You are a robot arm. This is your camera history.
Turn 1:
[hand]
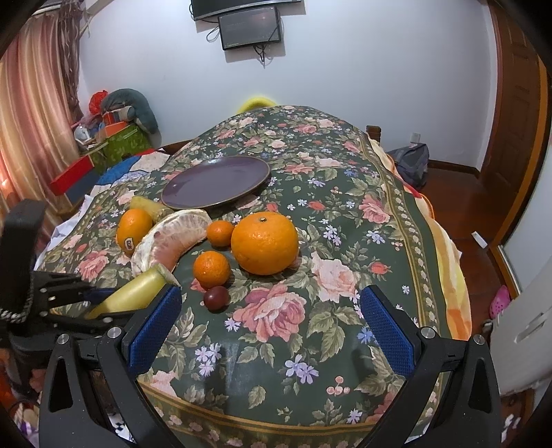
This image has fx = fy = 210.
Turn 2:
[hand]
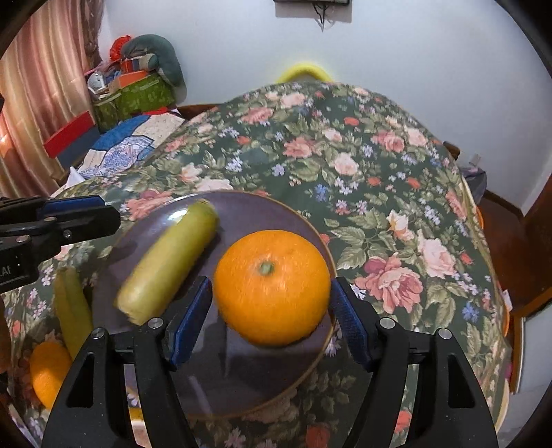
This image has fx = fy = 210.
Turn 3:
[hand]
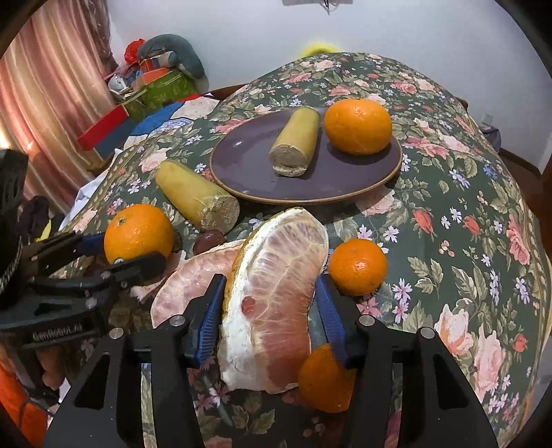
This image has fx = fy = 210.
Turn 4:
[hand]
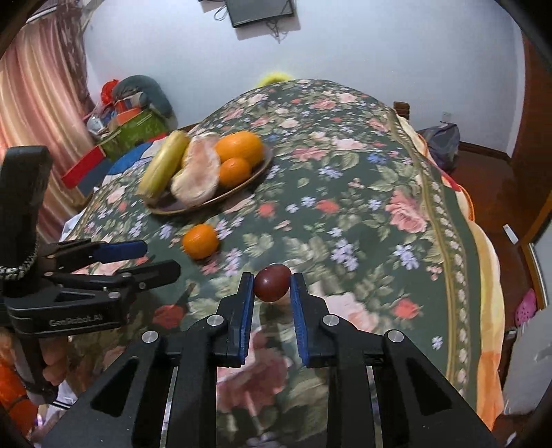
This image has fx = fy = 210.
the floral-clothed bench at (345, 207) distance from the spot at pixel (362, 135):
199 mm
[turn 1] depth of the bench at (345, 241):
249 mm
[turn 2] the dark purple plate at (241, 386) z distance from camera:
99 mm
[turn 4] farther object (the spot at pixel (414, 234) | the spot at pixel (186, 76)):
The spot at pixel (186, 76)
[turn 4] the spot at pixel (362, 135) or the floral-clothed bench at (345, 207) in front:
The floral-clothed bench at (345, 207)
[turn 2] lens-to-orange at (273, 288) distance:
94 mm
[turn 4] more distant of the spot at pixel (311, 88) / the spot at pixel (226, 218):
The spot at pixel (311, 88)
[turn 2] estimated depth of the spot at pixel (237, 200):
197 mm
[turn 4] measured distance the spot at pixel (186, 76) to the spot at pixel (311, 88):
1261 mm
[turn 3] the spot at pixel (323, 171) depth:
182 mm
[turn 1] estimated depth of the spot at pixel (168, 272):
194 mm
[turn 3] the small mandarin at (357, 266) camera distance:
101 mm
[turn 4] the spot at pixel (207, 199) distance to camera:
222 mm
